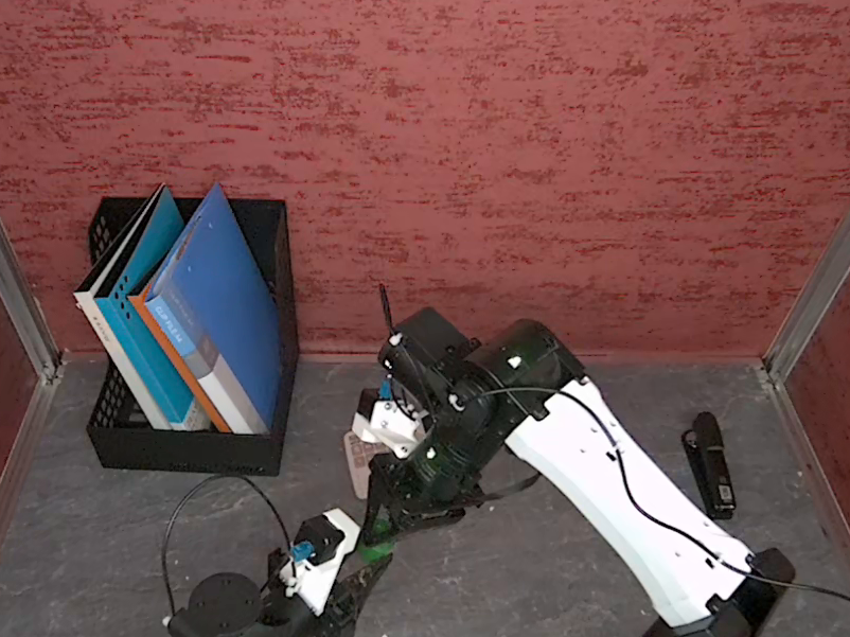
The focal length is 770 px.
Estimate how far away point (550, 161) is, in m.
0.991
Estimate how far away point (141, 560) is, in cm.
100.0
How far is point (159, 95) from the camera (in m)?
0.932
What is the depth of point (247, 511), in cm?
105.3
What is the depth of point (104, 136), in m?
0.972
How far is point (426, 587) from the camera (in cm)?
97.9
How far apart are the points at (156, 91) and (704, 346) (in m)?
0.902
